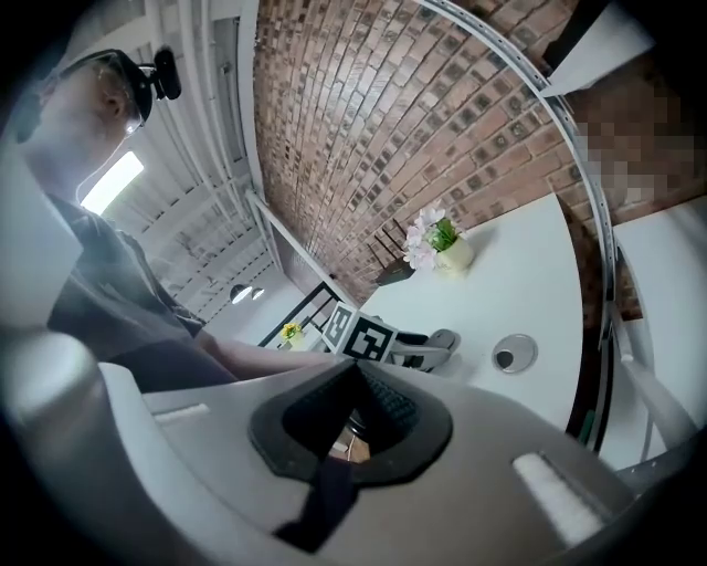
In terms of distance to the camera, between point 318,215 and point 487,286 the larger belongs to point 318,215.
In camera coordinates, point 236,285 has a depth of 10 feet.
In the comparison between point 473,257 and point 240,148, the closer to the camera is point 473,257.
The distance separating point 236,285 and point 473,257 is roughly 12 feet.
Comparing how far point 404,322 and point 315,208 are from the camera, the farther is point 315,208.
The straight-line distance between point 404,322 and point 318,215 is 4 feet.
